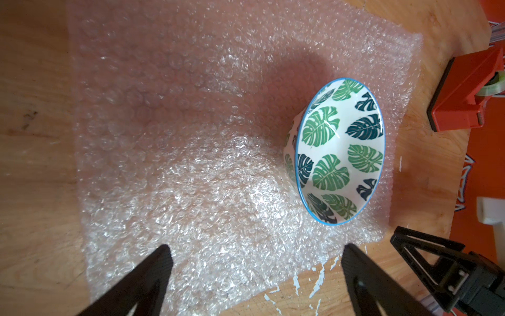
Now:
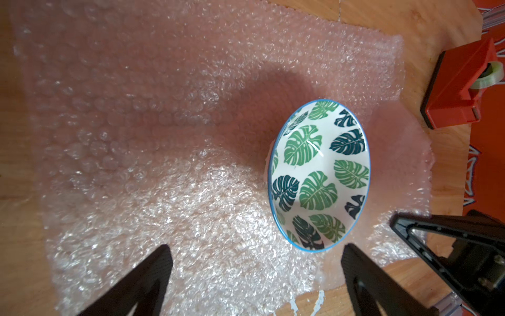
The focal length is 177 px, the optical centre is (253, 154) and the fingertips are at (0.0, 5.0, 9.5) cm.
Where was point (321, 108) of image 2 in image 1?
[346, 88]
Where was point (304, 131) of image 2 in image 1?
[324, 113]
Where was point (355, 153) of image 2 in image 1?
[371, 138]
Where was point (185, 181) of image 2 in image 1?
[210, 145]
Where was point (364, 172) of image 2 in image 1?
[378, 157]
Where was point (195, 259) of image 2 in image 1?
[213, 223]
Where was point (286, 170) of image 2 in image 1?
[303, 149]
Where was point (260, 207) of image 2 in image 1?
[276, 181]
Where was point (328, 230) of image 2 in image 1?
[340, 208]
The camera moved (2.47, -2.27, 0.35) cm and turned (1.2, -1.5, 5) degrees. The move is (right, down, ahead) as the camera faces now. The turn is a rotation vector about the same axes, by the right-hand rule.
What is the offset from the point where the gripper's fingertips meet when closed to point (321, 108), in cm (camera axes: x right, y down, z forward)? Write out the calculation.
Match in image 1: (346, 88)
Lens distortion: small
Corrected for the turn = (346, 88) rotated by (-1.2, 1.5, -5) degrees = (345, 83)
Disparity in y = 83 - 108 = -25 px
Pixels from centre = 83 - 154 = -71 px
Depth = (focal length · move down - pixels from centre · move ahead) / disparity = (177 · (-2.27) - (-71) · 0.35) / (-25) = (-401.79 - (-24.85)) / (-25) = -376.94 / (-25) = 15.1 cm
Right of the camera ≈ 5.8 cm
Down from the camera ≈ -3.6 cm
Offset = (right, down, depth) - fingertips = (5.8, -3.6, 15.1) - (0.0, 5.0, 9.5) = (5.8, -8.6, 5.6) cm
If I closed now, would that point be between the fingertips? no
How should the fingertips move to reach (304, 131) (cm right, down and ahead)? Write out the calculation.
Match in image 1: (324, 113)
Lens distortion: small
Corrected for the turn = (324, 113) rotated by (-1.2, 1.5, -5) degrees = (325, 110)
Disparity in x = 325 - 304 = 21 px
Pixels from centre = 325 - 253 = 72 px
Depth = (focal length · move right - pixels from centre · move ahead) / disparity = (177 · 2.47 - 72 · 0.35) / 21 = (437.19 - 25.2) / 21 = 411.99 / 21 = 19.6 cm
Right of the camera ≈ 5.6 cm
Down from the camera ≈ -2.3 cm
Offset = (right, down, depth) - fingertips = (5.6, -2.3, 19.6) - (0.0, 5.0, 9.5) = (5.6, -7.3, 10.1) cm
If I closed now, would that point be between the fingertips? no
